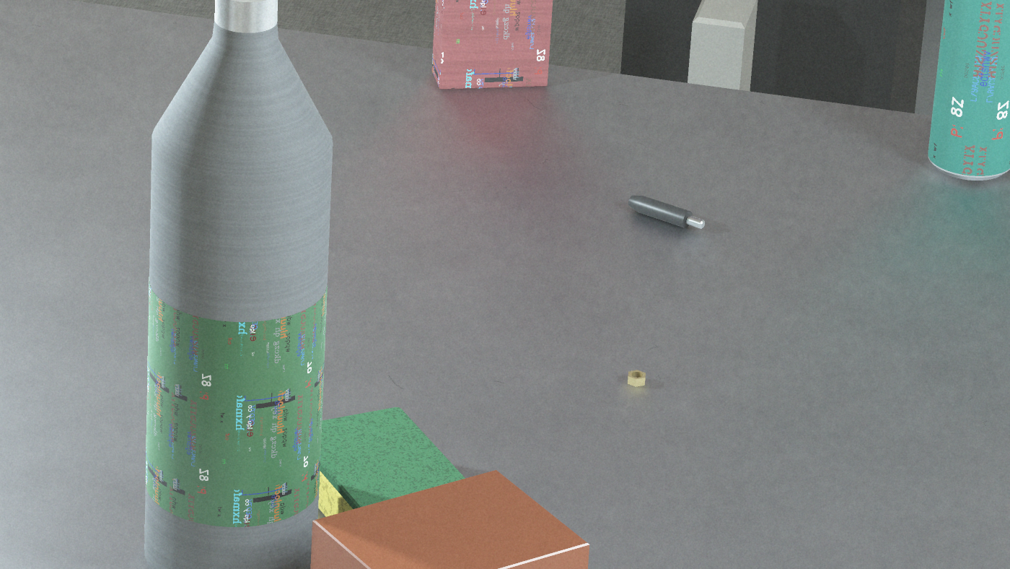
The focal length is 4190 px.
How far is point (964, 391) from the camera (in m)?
2.341
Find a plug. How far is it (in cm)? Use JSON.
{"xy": [664, 211], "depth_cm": 250.7}
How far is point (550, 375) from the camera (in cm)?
233.1
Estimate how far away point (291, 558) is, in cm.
210.9
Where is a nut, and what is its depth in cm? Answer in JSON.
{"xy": [636, 378], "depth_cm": 232.2}
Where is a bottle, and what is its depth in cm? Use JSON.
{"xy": [236, 306], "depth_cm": 202.9}
